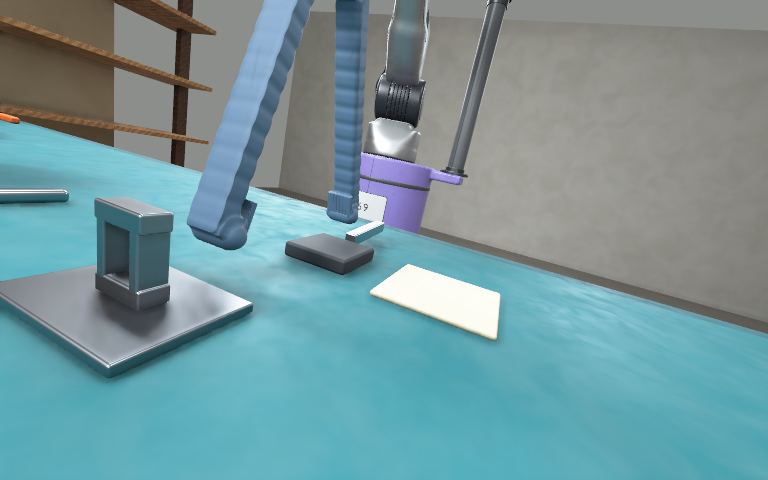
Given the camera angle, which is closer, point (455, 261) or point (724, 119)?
point (455, 261)

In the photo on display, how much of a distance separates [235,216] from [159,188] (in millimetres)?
417

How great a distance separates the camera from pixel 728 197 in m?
4.383

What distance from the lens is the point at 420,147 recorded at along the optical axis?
5.896m

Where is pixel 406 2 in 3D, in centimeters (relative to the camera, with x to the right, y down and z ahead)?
(5.3, -55.9, 72.8)

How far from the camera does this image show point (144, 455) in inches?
4.59

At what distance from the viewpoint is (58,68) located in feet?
7.773

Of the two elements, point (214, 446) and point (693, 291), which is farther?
point (693, 291)

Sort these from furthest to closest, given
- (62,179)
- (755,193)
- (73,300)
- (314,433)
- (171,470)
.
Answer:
(755,193) → (62,179) → (73,300) → (314,433) → (171,470)

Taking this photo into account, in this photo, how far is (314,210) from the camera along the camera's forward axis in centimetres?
65.6

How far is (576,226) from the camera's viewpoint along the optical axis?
201.84 inches

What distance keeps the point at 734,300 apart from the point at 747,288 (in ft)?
0.742

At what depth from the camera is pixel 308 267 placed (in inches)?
13.20

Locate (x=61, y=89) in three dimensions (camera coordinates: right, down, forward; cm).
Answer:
(-251.9, -117.6, 241.6)

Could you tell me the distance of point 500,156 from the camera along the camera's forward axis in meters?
5.402

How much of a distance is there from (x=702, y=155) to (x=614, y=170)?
3.430ft

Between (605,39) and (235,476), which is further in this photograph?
(605,39)

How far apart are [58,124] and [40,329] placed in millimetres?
3459

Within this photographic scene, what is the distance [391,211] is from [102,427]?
0.838m

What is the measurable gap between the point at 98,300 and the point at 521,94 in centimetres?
605.9

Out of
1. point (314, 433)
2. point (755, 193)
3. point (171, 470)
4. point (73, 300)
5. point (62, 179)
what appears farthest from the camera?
point (755, 193)

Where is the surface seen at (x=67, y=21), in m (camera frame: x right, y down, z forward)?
(-2.399, -1.656, 2.344)

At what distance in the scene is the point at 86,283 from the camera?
0.204 m
